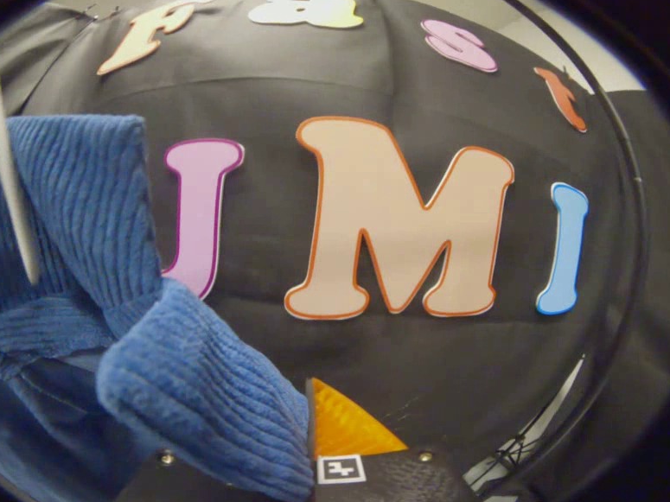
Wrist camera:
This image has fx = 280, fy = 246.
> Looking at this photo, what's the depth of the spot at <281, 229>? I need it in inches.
13.6in
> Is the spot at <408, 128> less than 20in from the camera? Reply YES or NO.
YES
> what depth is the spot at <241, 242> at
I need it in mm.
341mm
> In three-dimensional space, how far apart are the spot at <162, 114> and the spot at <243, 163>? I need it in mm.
179mm
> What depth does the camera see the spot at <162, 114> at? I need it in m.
0.314m
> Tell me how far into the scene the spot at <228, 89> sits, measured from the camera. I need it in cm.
32.4cm
